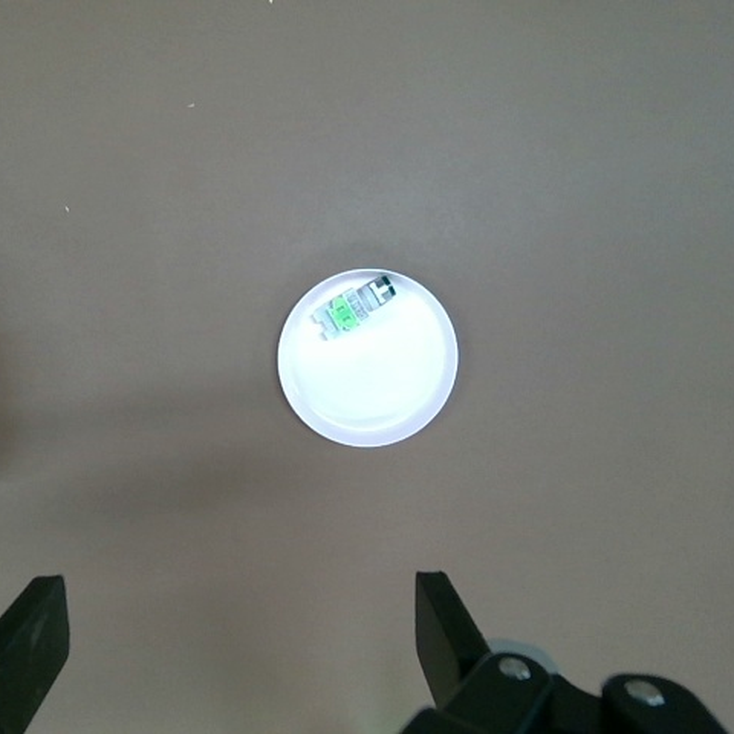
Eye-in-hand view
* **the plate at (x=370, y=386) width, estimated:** 7.3 inches
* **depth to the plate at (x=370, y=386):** 24.7 inches
